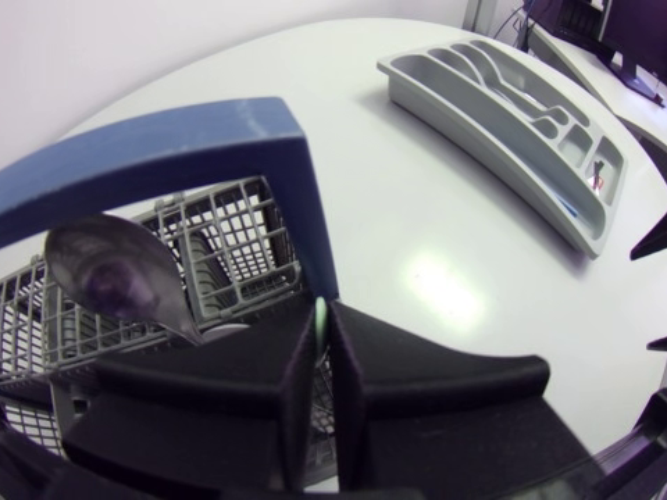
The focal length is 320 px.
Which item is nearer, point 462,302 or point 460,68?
point 462,302

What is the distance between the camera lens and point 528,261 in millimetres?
278

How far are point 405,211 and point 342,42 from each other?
41.3 centimetres

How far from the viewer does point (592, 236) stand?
28.2 centimetres

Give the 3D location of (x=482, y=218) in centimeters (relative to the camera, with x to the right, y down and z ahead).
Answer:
(15.7, -3.1, 30.3)

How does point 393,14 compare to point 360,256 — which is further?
point 393,14

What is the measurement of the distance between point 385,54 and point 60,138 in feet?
2.049

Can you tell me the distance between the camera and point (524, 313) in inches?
9.89

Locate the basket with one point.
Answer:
(231, 228)

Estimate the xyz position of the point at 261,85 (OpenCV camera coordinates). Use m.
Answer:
(-0.107, -0.247, 0.419)

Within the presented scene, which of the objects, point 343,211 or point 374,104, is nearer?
point 343,211

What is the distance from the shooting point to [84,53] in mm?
321

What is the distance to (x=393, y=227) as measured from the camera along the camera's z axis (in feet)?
0.969

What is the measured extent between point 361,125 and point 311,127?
2.47 inches

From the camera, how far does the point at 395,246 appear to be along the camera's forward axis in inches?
11.20

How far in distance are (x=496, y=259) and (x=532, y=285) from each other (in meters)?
0.048

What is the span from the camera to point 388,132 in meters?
0.366

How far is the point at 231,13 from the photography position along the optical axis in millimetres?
459
